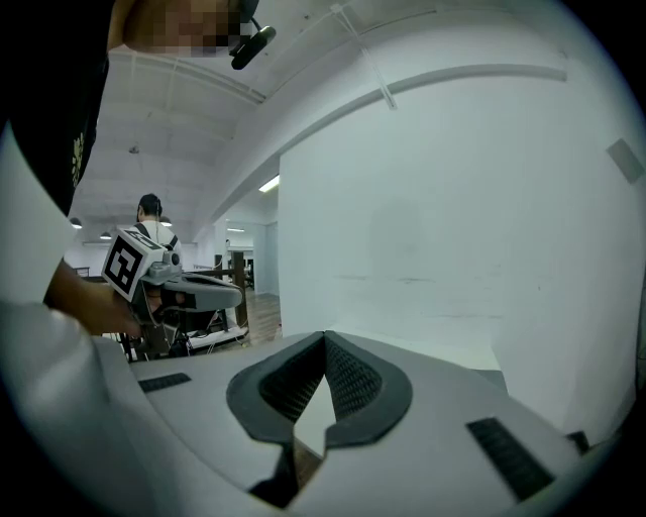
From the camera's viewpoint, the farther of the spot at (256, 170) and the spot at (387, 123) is the spot at (256, 170).
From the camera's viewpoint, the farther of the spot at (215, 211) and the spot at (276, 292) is the spot at (276, 292).
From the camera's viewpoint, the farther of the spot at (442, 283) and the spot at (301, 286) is the spot at (301, 286).
